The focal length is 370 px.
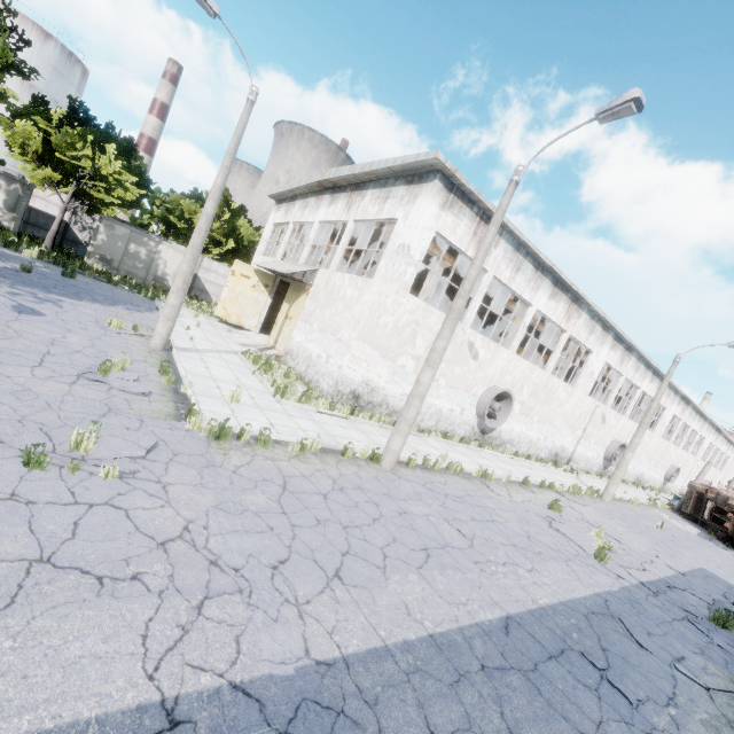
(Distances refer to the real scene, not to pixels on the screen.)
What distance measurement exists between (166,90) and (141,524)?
3949 inches

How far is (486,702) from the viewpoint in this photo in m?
4.20

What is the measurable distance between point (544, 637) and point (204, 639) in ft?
17.3

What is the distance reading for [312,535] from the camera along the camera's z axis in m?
5.89

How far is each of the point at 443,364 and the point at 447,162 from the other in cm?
810

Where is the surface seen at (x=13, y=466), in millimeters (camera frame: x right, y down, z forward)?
(-4463, 1251, 4629)

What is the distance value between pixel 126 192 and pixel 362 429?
71.8ft

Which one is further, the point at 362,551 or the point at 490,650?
the point at 362,551

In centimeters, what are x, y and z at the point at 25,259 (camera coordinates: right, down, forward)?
(-1627, -511, 1750)

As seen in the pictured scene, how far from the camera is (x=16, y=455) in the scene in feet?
15.8

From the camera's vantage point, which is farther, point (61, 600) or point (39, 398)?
point (39, 398)

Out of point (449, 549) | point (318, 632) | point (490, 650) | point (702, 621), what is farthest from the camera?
point (702, 621)

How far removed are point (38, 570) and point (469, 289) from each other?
9.66m

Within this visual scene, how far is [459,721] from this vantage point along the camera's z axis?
382 centimetres

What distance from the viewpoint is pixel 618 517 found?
17.7 meters

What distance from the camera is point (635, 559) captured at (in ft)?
39.9

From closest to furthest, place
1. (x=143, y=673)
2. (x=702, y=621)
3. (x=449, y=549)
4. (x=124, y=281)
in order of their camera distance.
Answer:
(x=143, y=673), (x=449, y=549), (x=702, y=621), (x=124, y=281)

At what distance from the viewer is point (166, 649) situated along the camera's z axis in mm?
3299

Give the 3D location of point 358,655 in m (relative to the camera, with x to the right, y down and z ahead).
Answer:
(-0.10, 3.21, 4.08)

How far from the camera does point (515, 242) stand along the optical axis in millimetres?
16859

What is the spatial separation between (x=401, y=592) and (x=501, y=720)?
70.6 inches

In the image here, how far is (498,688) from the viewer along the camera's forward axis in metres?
4.46

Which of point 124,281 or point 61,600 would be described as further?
point 124,281
